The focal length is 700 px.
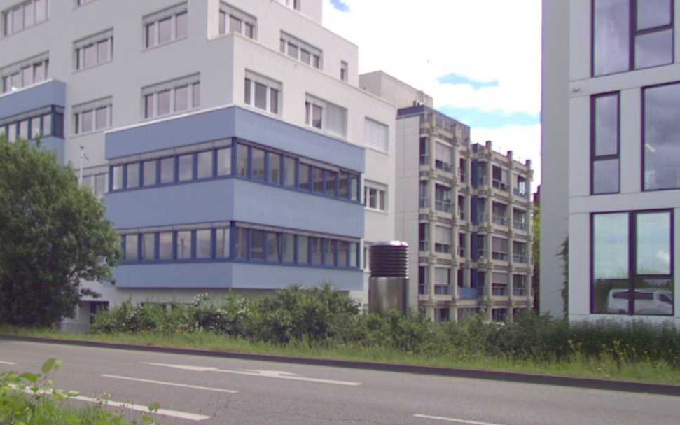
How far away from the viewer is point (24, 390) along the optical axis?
935 cm

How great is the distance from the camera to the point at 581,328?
69.7ft

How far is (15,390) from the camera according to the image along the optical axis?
30.6 ft

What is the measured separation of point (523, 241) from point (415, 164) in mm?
26512

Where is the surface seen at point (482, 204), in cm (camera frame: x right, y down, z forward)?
(1407, -67, 7375)

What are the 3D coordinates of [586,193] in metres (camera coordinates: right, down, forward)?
(7.31, -0.49, 22.62)

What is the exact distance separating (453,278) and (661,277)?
140ft

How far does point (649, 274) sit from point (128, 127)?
83.7 ft

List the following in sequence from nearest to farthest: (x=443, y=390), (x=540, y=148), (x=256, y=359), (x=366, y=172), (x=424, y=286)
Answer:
1. (x=443, y=390)
2. (x=256, y=359)
3. (x=540, y=148)
4. (x=366, y=172)
5. (x=424, y=286)

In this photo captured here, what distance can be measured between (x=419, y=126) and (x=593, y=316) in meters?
40.0

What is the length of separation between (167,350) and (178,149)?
19181 millimetres

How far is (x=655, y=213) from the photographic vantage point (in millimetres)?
21832

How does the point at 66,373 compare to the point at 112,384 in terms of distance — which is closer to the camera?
the point at 112,384

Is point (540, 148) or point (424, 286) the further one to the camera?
point (424, 286)

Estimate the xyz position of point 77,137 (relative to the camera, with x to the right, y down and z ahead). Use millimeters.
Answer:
(-15043, -4251, 38767)

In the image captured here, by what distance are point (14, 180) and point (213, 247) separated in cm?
1212

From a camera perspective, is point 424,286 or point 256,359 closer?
point 256,359

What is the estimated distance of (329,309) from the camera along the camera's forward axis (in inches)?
878

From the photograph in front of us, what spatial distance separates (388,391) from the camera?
991 cm

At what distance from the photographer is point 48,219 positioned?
63.8 feet

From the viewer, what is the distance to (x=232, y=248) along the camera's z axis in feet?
101

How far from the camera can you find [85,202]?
2096 cm

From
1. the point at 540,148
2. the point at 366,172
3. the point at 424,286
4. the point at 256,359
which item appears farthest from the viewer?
the point at 424,286
